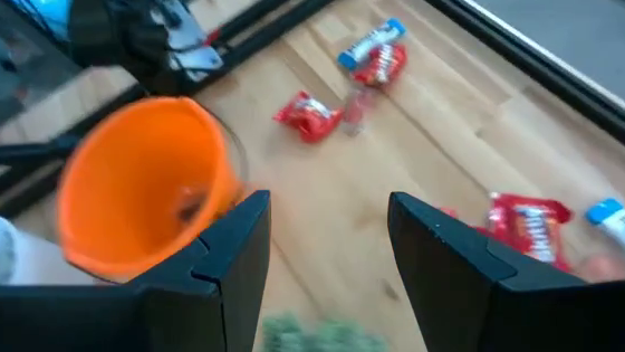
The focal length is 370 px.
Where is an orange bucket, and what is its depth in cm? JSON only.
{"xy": [148, 161], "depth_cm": 39.5}
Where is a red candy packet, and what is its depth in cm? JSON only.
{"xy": [305, 114], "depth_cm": 43.4}
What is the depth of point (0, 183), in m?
0.52
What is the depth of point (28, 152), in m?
0.45
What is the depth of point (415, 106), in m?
0.44
